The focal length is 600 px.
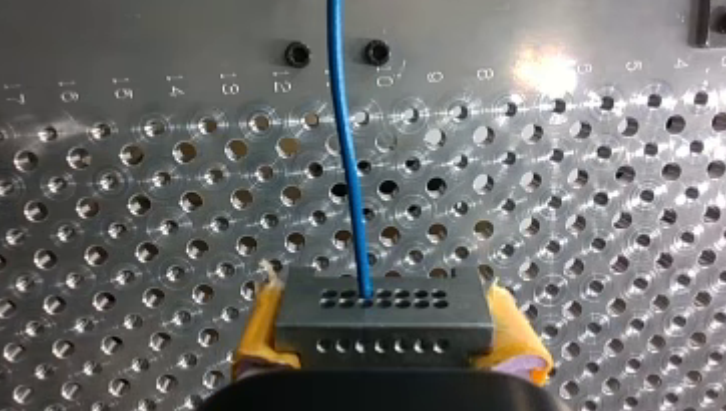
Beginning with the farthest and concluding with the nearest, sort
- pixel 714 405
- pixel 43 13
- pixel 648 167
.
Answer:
pixel 714 405
pixel 648 167
pixel 43 13

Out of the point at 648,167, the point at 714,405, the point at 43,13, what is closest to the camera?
the point at 43,13

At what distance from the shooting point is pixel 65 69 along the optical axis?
23.0 cm

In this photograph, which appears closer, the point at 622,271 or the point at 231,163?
the point at 231,163

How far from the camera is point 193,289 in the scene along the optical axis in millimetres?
255

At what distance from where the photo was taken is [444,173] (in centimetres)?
24.9

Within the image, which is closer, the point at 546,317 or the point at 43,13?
the point at 43,13

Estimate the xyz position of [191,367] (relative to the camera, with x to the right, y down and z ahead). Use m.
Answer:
(-0.075, 0.071, 0.263)

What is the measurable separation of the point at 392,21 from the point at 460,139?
0.054 meters

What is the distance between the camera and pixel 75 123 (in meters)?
0.235

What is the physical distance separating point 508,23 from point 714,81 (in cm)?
9.0

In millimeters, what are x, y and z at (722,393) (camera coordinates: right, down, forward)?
(172, 90, 284)

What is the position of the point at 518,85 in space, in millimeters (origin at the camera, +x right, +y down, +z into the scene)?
(62, -48, 242)

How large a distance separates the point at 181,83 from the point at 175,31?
0.062 ft

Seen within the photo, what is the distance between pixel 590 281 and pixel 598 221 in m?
0.028

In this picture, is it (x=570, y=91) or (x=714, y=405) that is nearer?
(x=570, y=91)

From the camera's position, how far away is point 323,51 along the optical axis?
0.768ft

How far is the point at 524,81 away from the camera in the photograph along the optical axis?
0.242m

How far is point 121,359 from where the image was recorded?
0.260 meters

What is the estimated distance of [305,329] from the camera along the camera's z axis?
0.348 ft

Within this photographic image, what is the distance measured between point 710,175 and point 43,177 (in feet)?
0.904

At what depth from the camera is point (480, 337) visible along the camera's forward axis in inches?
4.18

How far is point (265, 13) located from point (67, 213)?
11.2 centimetres
